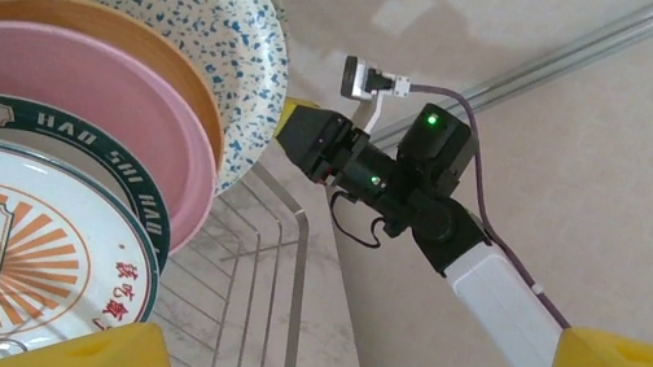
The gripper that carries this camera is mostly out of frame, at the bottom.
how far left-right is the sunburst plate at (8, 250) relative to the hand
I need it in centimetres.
left 20.0

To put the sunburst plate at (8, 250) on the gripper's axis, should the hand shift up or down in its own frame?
down

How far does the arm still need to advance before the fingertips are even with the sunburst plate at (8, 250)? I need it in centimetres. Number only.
15.9

